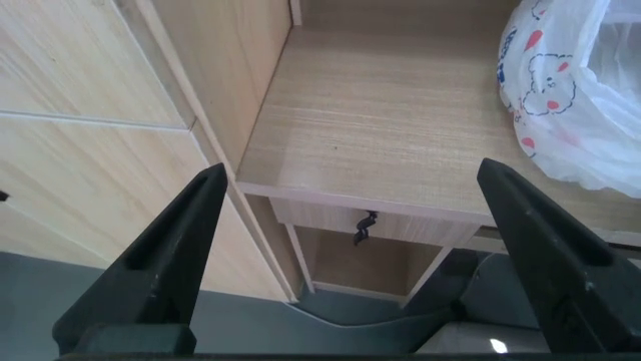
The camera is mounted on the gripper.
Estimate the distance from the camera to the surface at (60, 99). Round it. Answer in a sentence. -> I'd estimate 10 in.
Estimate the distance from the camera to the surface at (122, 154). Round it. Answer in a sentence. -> I'd estimate 13 in.
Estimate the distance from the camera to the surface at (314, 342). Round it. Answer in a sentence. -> I'd estimate 33 in.
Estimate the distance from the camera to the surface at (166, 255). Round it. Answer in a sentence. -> I'd estimate 3 in.
